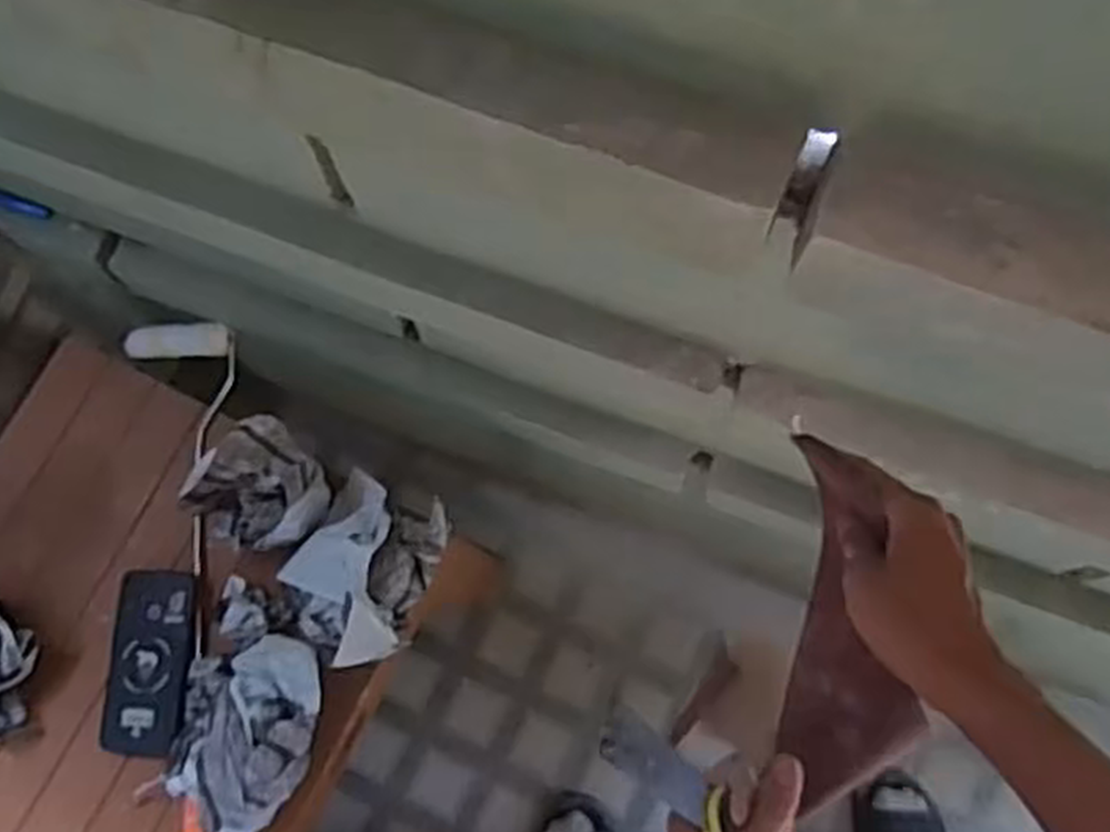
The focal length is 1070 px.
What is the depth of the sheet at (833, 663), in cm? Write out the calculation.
Edges: (831, 445), (806, 817)
Physical span across the view: about 21.3 cm
Apparent span = sqrt((831 - 806)^2 + (817 - 445)^2) = 373 px
Depth = focal length * physical span / apparent span = 1070 * 21.3 / 373 = 61.1 cm
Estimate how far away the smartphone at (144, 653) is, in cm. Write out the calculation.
Edges: (164, 569), (138, 760)
Physical span across the view: about 18.5 cm
Apparent span = sqrt((164 - 138)^2 + (760 - 569)^2) = 193 px
Depth = focal length * physical span / apparent span = 1070 * 18.5 / 193 = 102.6 cm
